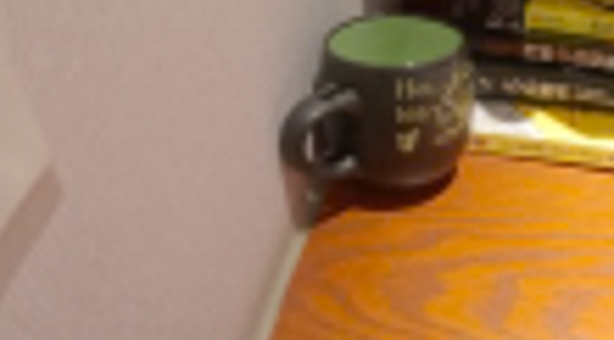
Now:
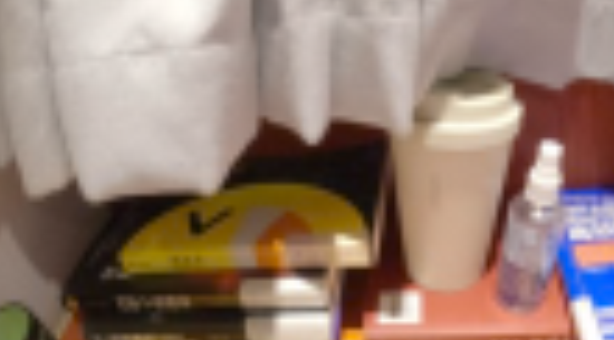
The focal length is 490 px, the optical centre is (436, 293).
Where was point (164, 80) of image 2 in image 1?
out of view
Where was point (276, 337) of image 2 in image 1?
out of view
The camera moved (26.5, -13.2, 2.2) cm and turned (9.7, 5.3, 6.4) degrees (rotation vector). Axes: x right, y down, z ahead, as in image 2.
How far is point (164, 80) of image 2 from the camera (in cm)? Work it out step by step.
Same point in image 1: out of view, so can't triangulate
Depth ≈ 16.6 cm
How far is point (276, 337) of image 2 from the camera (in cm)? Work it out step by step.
Same point in image 1: out of view, so can't triangulate
Depth ≈ 33.4 cm
